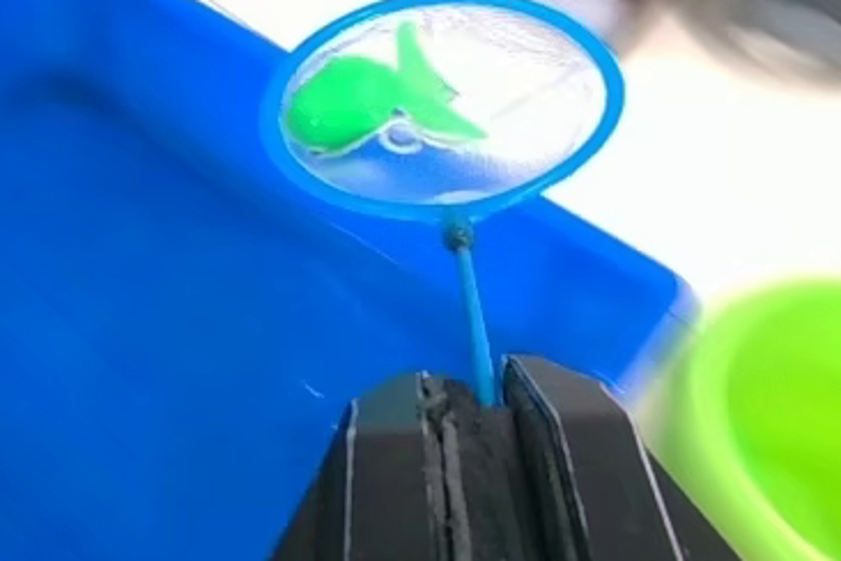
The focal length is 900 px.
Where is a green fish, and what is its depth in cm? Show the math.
Pixel: (355, 95)
Edges: (306, 146), (443, 80)
Size in pixels = sqrt((443 - 306)^2 + (146 - 80)^2) = 152 px
Real size ≈ 3.5 cm
Depth = focal length * real size / size in pixels = 900 * 3.5 / 152 = 20.7 cm
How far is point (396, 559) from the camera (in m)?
0.06
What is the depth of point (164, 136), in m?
0.35
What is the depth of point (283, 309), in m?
0.31
